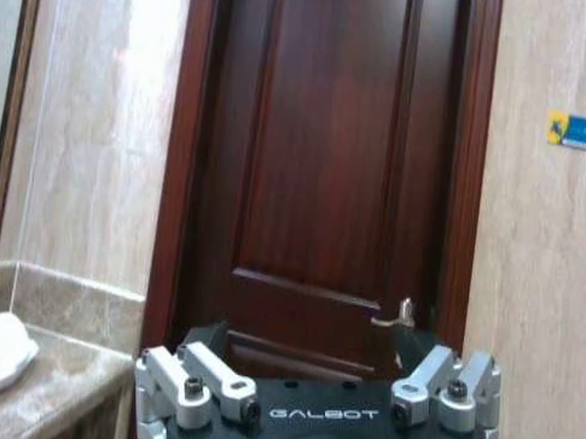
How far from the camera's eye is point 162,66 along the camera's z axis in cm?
107.8

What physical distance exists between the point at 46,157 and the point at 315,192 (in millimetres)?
752

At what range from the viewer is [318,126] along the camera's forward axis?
113.3cm

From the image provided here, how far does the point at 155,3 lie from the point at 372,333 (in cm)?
92.2

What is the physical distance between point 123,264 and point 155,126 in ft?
0.964

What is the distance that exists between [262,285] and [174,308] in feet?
0.802

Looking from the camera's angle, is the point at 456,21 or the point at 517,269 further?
the point at 456,21

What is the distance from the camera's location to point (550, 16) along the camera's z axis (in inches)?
39.99

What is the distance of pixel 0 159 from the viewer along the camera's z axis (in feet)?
3.102

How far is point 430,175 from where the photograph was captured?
3.620 ft

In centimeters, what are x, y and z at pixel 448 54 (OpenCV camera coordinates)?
(44.5, -35.3, 111.2)

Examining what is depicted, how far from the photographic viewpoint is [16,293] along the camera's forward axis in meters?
1.054

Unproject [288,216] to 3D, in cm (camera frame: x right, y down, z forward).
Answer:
(-1.3, -0.7, 113.2)

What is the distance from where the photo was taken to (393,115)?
1.122 m

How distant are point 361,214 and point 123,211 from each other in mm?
656

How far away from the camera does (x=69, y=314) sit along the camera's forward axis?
3.428ft

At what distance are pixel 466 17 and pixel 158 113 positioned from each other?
0.867 meters

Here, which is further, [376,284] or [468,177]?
[376,284]

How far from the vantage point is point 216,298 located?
113.2cm

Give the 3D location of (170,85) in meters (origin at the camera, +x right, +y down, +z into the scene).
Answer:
(-0.335, -0.278, 1.075)
